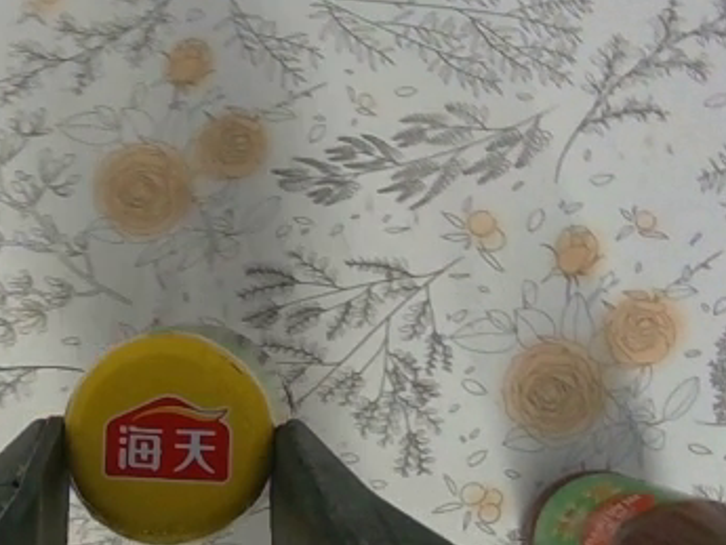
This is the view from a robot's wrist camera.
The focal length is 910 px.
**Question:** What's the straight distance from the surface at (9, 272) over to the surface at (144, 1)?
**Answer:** 12.6 centimetres or so.

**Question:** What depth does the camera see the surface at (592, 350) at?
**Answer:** Looks like 38.3 centimetres.

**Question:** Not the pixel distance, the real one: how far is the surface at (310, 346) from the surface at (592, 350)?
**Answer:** Around 11.1 centimetres, point to point.

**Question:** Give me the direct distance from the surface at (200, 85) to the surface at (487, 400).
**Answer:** Roughly 17.2 centimetres in a straight line.

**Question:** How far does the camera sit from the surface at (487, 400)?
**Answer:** It's about 37.5 centimetres away.

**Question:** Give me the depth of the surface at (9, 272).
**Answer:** I'd estimate 35.5 centimetres.

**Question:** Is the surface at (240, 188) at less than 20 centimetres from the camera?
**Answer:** no

